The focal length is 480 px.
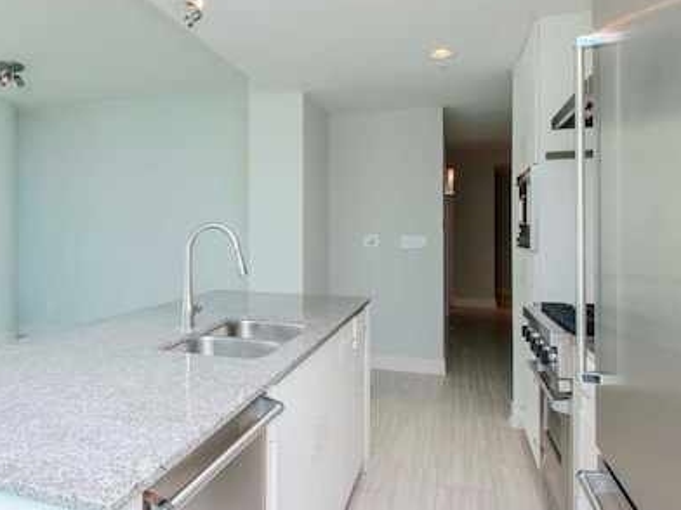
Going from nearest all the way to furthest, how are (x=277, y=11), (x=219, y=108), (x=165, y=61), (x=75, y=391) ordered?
(x=75, y=391), (x=277, y=11), (x=165, y=61), (x=219, y=108)

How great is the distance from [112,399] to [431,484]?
2.12 m

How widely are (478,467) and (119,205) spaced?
4.38 metres

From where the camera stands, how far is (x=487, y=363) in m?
5.35

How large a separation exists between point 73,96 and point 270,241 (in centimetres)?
296

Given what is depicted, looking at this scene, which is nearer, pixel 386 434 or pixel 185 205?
pixel 386 434

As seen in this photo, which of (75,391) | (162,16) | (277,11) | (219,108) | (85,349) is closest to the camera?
(75,391)

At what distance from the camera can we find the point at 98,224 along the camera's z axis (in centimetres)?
528

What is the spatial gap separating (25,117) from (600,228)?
6352 millimetres

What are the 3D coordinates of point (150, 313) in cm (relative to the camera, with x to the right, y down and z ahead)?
(-95, 29, 228)

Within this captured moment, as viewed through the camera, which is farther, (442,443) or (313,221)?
(313,221)

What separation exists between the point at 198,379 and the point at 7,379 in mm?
523

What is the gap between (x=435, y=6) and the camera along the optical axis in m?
2.56

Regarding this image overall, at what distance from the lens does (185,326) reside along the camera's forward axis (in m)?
1.95

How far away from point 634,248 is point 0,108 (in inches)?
241

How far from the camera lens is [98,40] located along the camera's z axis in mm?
3435

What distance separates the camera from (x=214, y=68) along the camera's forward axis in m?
4.25

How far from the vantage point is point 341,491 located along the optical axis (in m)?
2.21

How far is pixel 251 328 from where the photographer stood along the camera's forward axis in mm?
2219

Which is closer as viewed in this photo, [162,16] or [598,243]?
[598,243]

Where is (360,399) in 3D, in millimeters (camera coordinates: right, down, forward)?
(81, 768, 2666)

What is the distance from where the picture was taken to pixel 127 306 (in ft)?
17.3

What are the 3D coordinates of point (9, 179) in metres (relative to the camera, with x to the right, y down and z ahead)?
(-3.86, -0.88, 5.08)
